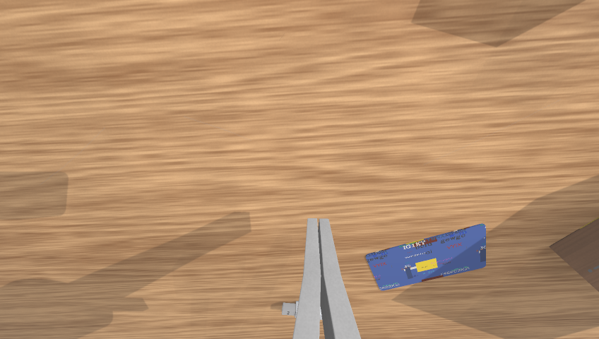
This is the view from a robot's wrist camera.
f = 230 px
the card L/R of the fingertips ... right
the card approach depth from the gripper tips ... 3.7 cm
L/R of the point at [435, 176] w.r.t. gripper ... right
